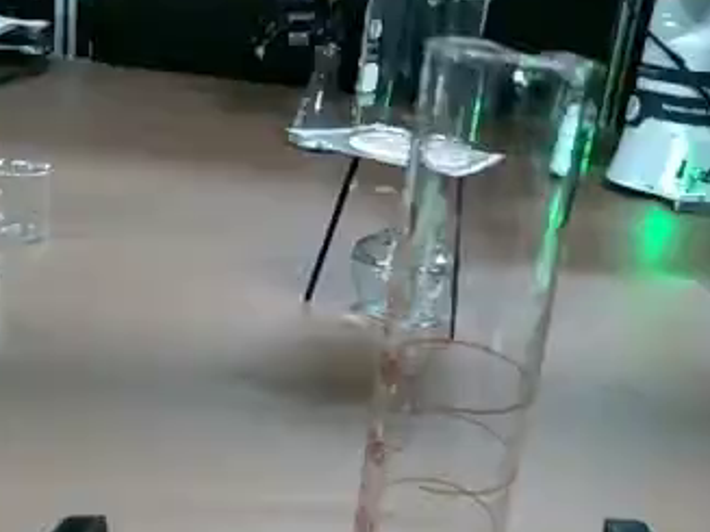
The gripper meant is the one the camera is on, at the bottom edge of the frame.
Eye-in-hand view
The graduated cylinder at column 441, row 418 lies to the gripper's right.
